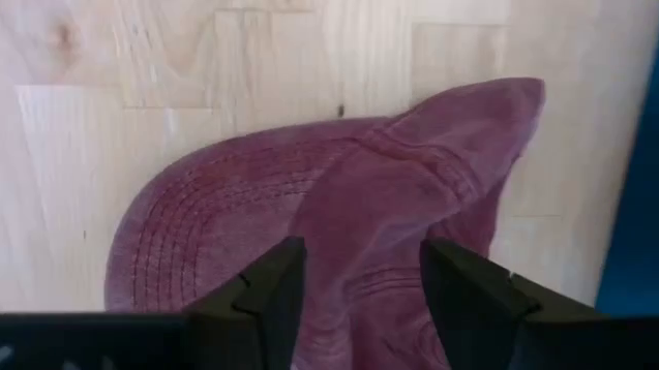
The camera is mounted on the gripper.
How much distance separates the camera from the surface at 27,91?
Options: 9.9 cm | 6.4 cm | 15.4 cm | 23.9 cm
15.4 cm
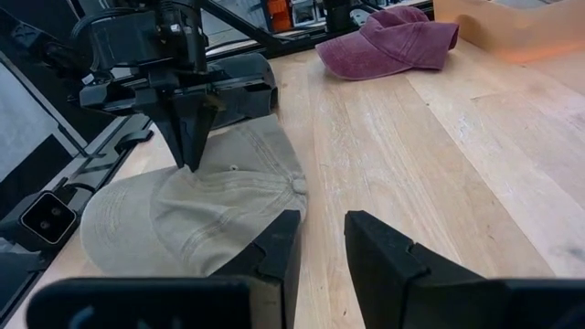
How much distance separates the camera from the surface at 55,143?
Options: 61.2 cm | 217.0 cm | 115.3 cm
217.0 cm
